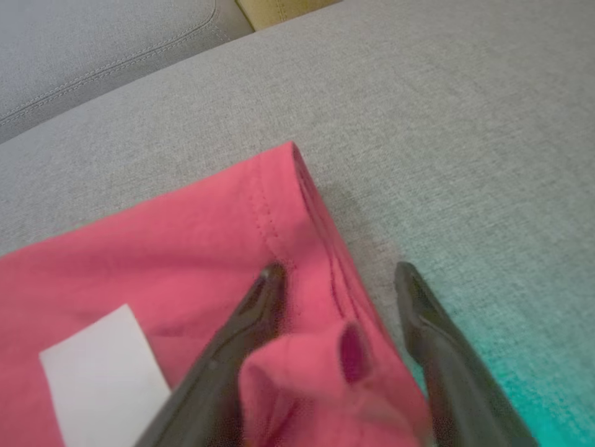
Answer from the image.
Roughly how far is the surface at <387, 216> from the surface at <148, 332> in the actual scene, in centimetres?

8.9 centimetres

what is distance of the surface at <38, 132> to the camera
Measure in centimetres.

24.2 centimetres

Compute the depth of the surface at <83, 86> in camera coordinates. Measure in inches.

15.6 inches

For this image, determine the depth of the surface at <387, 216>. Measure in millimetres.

109 millimetres

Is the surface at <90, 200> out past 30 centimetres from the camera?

nope

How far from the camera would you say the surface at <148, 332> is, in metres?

0.102 metres

